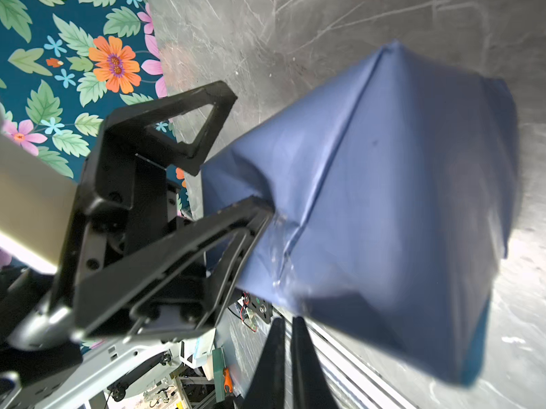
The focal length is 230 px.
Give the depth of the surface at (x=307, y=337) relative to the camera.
Its depth is about 8.3 cm.
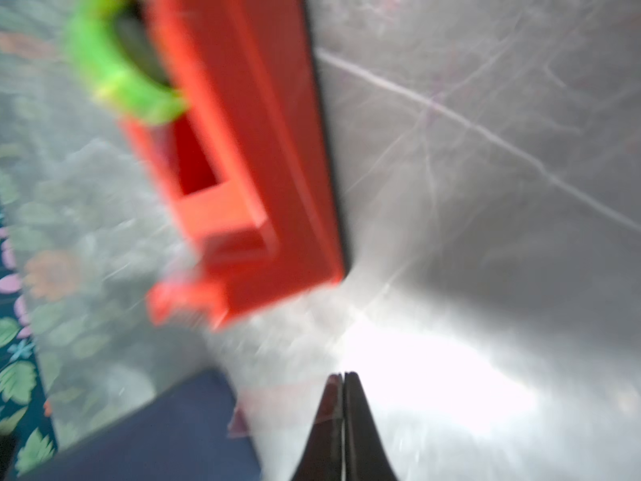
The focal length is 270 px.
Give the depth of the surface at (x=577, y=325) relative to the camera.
Its depth is about 8.8 cm.
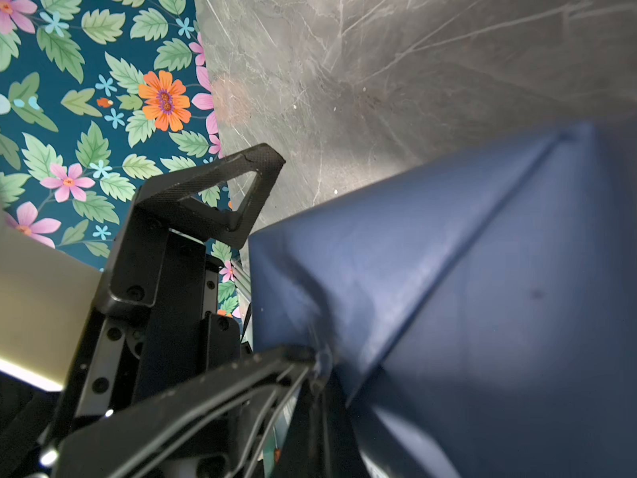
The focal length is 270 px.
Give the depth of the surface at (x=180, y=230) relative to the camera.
Its depth is about 16.6 cm.
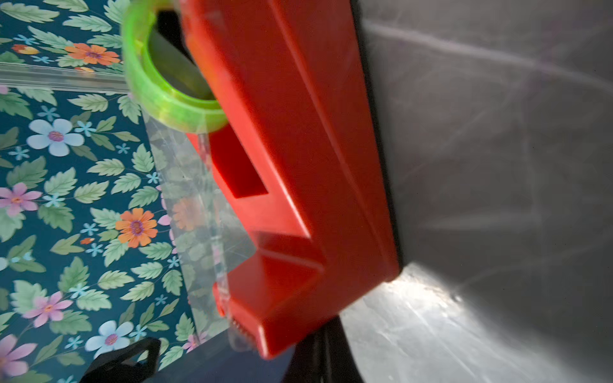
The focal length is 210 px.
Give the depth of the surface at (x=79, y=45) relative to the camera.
Its depth is about 46.3 cm.
